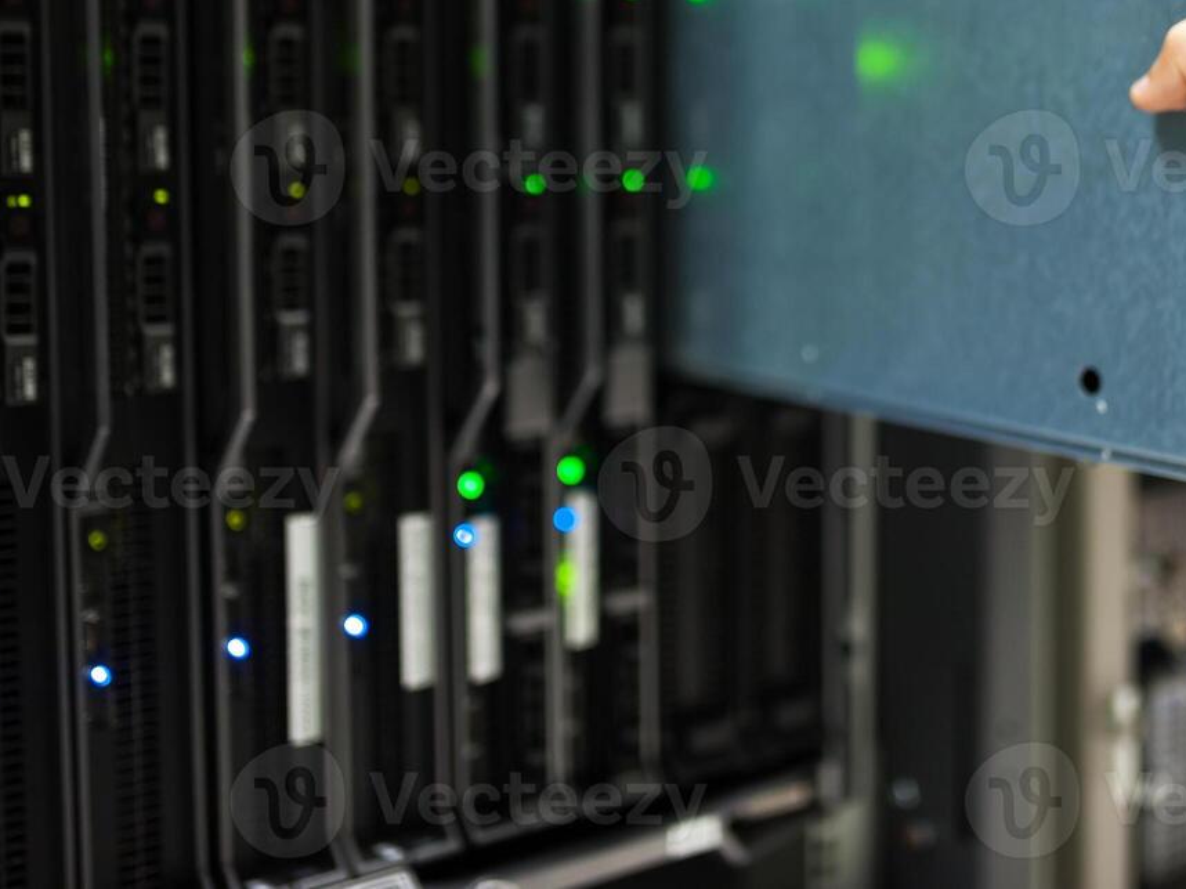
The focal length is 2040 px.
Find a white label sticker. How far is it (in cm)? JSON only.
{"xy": [303, 629], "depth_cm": 78.2}
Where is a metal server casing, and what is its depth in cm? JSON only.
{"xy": [995, 191], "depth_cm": 72.3}
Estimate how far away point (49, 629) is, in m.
0.736
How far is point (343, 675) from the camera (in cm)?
79.0
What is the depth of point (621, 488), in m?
0.867
